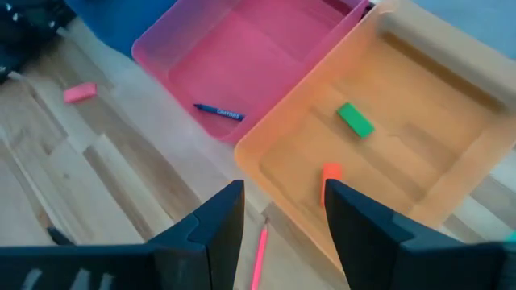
Gust hitting the orange-red eraser at (83, 92) on its centre-facing side: would it move left or right in the photo? left
To measure how far the blue crayon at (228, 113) is from the gripper, holding the tape's zero end at the blue crayon, which way would the tape run as seen from the camera, right or left? right
Suppose another picture is butted against this photo's left edge. Is the orange-red eraser at (83, 92) nearer that shared border than the opposite edge? yes
Turning the picture a quarter turn clockwise, is the green eraser at (360, 125) then above or below the blue crayon? below
